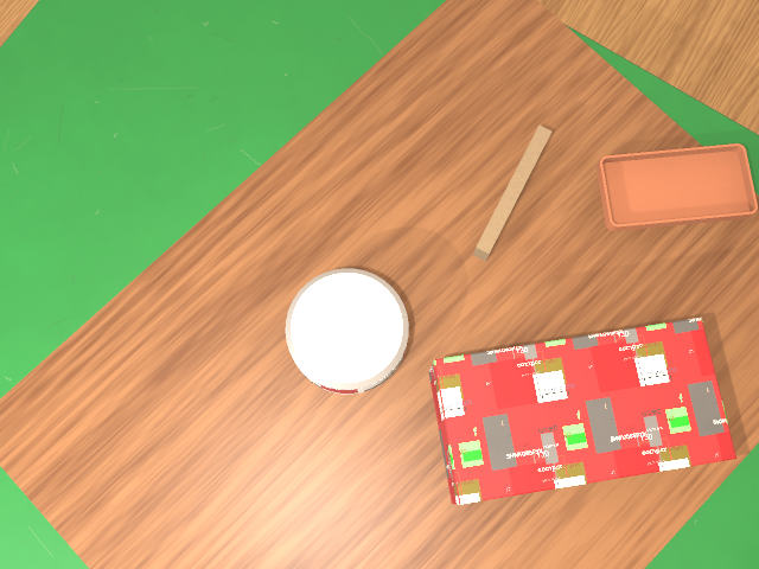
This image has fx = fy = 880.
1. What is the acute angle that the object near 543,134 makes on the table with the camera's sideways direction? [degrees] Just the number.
62
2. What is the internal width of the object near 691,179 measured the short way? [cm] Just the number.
5.2
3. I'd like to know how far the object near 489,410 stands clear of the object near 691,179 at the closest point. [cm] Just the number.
8.0
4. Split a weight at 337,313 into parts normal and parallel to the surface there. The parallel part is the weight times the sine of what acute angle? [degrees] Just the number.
0
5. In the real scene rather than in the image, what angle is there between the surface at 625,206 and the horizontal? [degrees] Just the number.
0
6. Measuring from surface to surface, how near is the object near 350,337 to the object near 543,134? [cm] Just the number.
6.7
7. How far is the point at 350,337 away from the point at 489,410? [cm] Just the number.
10.7
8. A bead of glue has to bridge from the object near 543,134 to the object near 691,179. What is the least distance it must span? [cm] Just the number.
4.2
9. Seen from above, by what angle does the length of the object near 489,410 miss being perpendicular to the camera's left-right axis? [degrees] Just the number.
80
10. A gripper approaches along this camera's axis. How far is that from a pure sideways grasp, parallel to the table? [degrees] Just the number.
77
